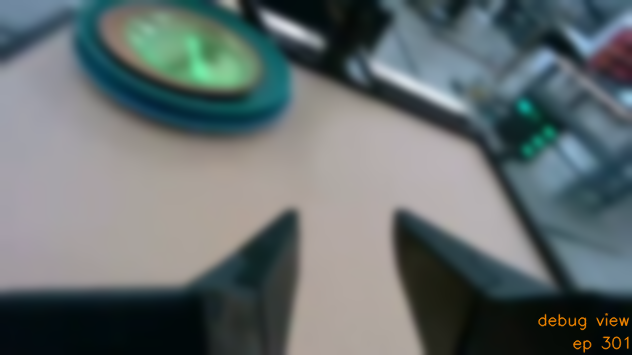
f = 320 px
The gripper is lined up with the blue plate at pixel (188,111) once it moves 5.7 in left and 0.1 in up.
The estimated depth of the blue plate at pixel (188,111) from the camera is 13.4 in.
